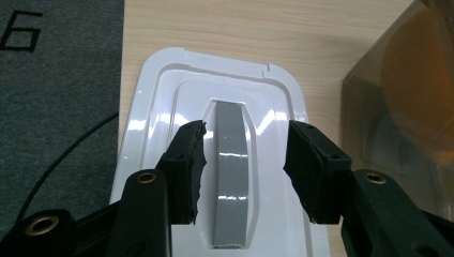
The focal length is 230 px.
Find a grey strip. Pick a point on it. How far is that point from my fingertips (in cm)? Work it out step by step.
Where the fingertips would meet: at (246, 143), depth ≈ 11.4 cm
Grey strip: at (230, 227), depth ≈ 17.4 cm
Forward = object depth - fingertip depth = 17.4 - 11.4 = 6.0 cm
Right of the fingertips ≈ -0.7 cm
Down from the fingertips ≈ 6.7 cm
Straight-line distance = √(forward² + right² + down²) = √(6.0² + (-0.7)² + 6.7²) = 9.0 cm
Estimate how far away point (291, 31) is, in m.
0.312
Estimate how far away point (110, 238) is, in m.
0.050
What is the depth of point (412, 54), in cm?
18.8
